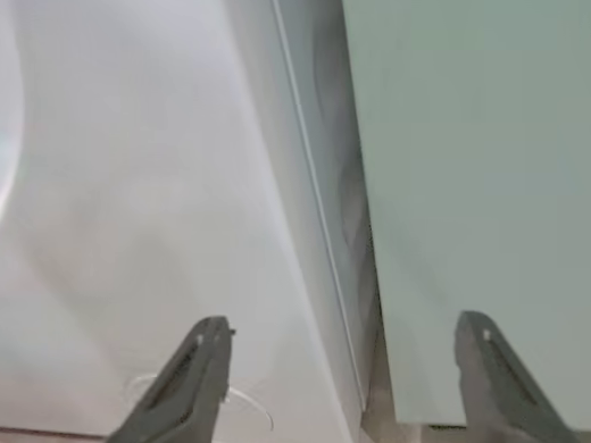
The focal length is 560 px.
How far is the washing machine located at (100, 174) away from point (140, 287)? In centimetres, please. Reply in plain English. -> I get 8.3 centimeters.
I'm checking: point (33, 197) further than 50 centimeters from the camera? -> No.
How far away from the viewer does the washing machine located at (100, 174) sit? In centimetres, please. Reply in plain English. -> Maybe 25.9 centimeters.
